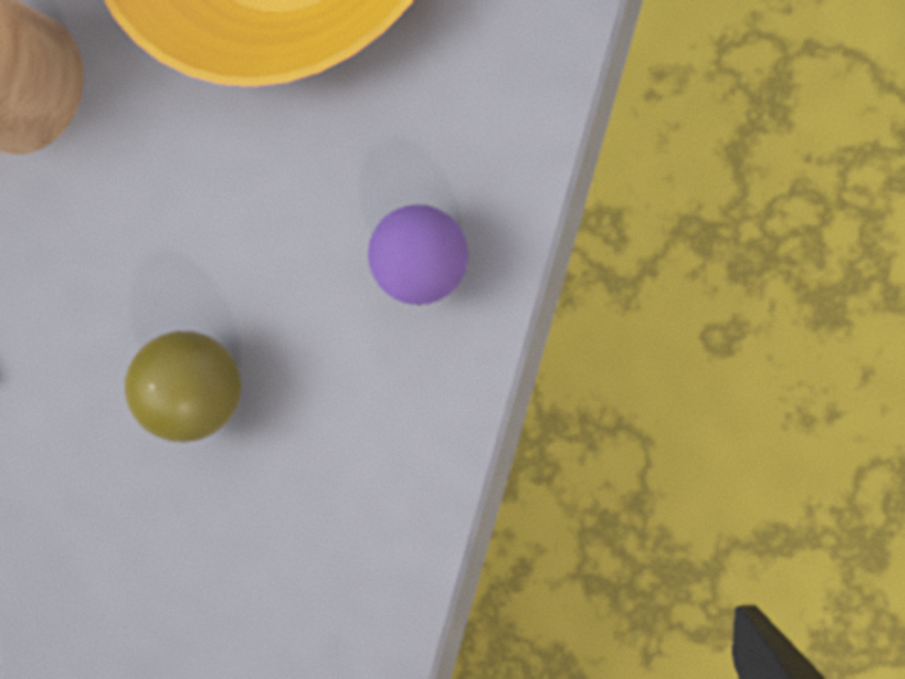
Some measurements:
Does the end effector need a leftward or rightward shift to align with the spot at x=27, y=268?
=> Left.
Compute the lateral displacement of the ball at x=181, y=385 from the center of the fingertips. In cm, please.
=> 7.9 centimeters left.
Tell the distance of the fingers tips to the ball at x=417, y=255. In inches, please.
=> 8.3 inches.
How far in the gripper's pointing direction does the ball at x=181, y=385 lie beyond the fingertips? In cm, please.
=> 21.6 centimeters.
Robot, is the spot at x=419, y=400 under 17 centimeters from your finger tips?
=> Nope.
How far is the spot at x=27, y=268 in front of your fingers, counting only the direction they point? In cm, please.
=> 29.0 centimeters.
